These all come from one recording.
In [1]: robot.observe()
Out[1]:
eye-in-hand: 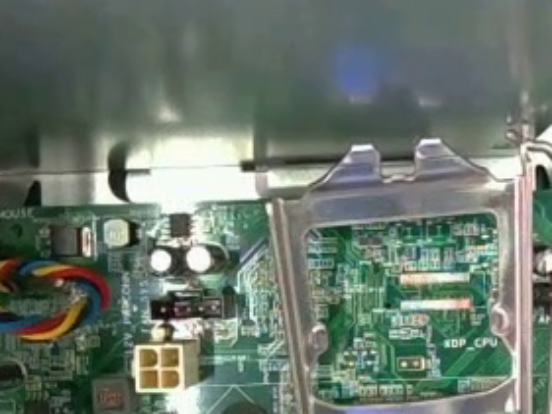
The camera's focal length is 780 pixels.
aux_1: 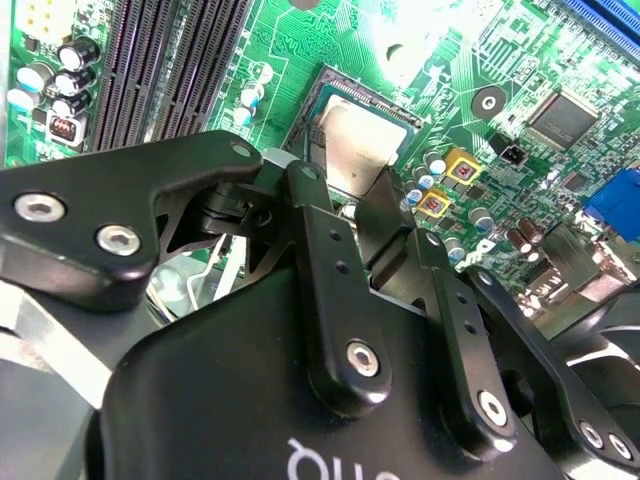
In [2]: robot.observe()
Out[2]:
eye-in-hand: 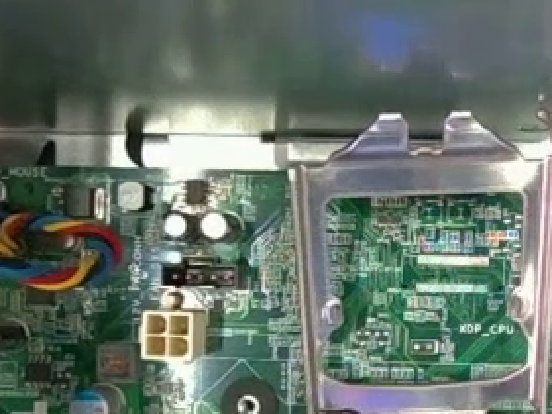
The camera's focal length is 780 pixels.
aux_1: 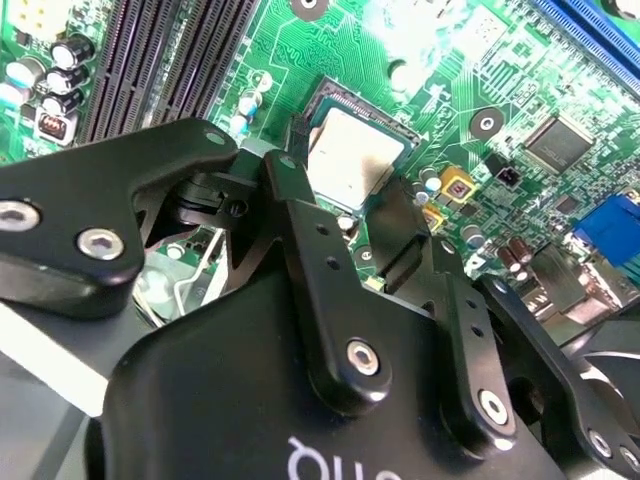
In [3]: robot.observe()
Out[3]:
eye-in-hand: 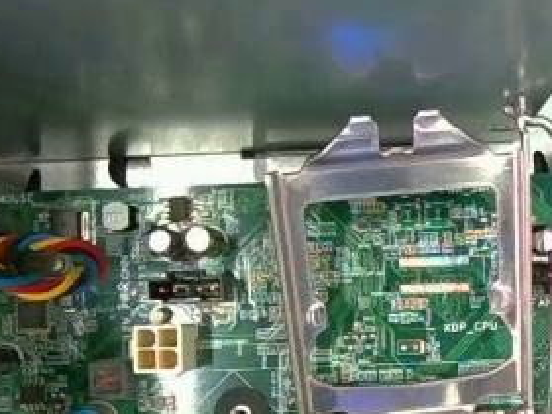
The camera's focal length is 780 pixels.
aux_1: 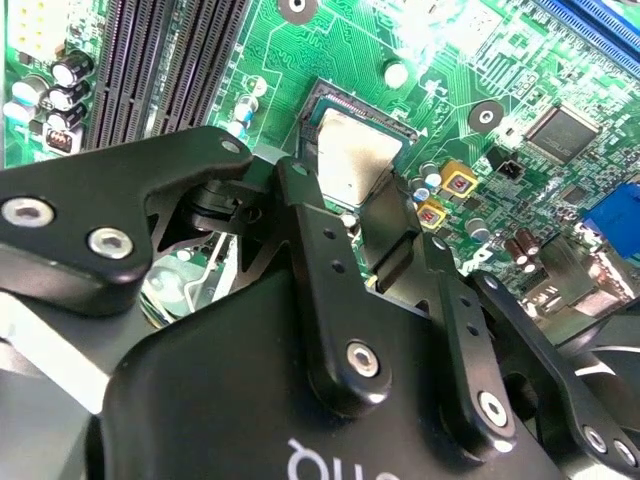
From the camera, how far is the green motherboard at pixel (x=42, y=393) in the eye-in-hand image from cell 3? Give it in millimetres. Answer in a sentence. It's roughly 172 millimetres from the lens.
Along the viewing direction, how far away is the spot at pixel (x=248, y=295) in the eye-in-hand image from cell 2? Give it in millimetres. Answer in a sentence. The camera is 166 millimetres from the spot at pixel (x=248, y=295) in the eye-in-hand image from cell 2.
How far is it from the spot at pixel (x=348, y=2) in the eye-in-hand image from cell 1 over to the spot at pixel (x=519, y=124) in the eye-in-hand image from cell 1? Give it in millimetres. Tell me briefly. Close to 67 millimetres.
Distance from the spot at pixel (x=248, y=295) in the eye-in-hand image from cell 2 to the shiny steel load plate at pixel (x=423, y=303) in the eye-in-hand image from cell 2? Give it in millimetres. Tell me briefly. Estimated: 37 millimetres.
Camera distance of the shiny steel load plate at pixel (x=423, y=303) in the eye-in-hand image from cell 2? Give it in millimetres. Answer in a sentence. I'd say 160 millimetres.
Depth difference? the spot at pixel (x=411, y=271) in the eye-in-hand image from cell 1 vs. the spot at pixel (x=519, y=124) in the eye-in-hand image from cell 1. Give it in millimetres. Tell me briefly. Something like 29 millimetres.
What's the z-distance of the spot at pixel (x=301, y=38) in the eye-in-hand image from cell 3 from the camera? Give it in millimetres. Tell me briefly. 111 millimetres.
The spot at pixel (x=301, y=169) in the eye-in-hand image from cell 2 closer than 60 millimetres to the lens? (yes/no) no
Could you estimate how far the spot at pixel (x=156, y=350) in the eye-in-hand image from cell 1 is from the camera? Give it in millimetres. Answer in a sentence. I'd say 159 millimetres.
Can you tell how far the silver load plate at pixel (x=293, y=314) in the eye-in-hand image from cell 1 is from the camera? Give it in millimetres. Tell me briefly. Around 147 millimetres.
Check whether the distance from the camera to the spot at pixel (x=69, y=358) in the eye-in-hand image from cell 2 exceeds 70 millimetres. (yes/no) yes
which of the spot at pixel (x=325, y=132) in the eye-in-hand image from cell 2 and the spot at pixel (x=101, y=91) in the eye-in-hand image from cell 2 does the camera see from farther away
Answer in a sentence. The farther one is the spot at pixel (x=325, y=132) in the eye-in-hand image from cell 2.
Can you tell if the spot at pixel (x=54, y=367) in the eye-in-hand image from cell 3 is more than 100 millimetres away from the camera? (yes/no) yes
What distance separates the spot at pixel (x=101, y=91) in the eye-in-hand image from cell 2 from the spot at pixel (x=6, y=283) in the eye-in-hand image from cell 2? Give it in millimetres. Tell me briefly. ~55 millimetres
